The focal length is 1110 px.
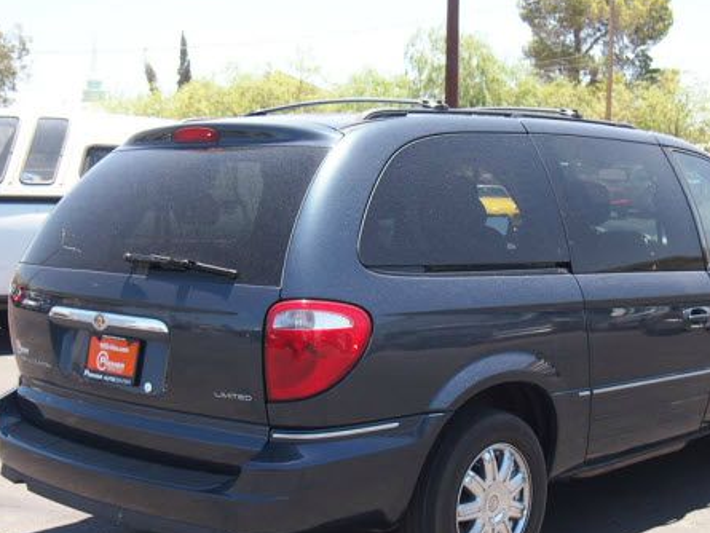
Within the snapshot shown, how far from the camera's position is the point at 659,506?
17.2 feet

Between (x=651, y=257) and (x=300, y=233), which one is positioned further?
(x=651, y=257)

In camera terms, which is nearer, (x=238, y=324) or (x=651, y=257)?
(x=238, y=324)

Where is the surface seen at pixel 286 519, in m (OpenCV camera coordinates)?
(-0.22, 0.81, 3.51)

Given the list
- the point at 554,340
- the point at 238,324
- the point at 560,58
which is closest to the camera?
the point at 238,324

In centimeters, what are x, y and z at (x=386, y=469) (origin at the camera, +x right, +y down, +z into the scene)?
(11, 68, 367)

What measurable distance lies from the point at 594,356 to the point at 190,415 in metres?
1.67

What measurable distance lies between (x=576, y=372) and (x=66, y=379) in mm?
1963

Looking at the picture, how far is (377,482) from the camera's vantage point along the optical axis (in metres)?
3.65

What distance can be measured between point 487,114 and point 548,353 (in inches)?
42.3

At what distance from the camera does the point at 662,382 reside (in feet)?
15.6

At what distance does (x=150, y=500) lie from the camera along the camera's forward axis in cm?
368

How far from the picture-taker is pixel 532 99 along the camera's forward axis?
168 feet

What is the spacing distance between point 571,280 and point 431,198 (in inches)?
29.3

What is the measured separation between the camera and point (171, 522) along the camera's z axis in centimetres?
365

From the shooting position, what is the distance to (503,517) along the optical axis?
414 centimetres

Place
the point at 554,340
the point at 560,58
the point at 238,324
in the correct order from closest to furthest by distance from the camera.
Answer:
the point at 238,324 < the point at 554,340 < the point at 560,58

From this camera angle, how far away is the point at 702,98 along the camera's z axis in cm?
6635

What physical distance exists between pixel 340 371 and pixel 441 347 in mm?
438

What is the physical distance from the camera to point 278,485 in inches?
137

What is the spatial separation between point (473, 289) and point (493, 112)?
3.35 feet

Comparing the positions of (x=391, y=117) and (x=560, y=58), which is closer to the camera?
(x=391, y=117)

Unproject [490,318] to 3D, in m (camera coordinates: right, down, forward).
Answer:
(0.49, 0.19, 4.00)
